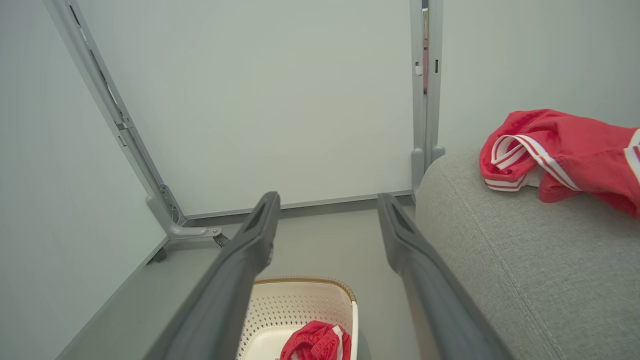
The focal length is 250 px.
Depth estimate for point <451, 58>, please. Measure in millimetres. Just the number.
679
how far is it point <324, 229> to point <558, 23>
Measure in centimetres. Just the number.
90.4
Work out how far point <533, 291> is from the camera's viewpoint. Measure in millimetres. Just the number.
229
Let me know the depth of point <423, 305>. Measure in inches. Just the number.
2.5
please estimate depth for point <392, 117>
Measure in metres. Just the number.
0.770
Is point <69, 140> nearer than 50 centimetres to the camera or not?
No.
